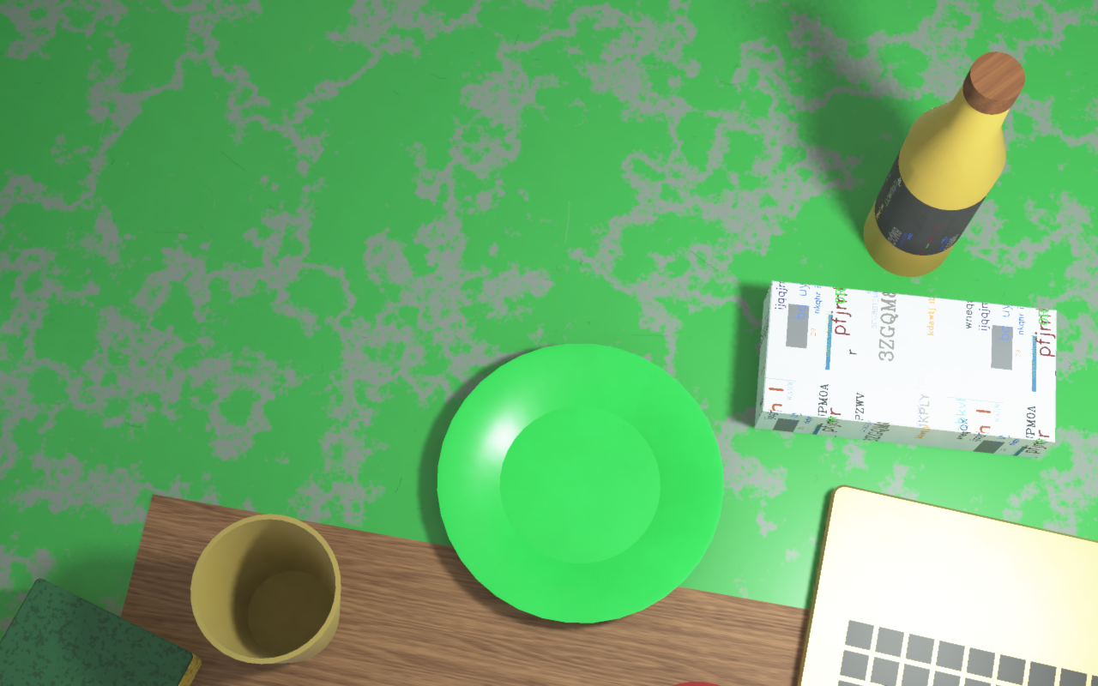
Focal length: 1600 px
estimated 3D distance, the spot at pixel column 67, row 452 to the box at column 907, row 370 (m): 0.546
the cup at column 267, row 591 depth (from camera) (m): 1.013
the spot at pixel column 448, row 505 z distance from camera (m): 1.018
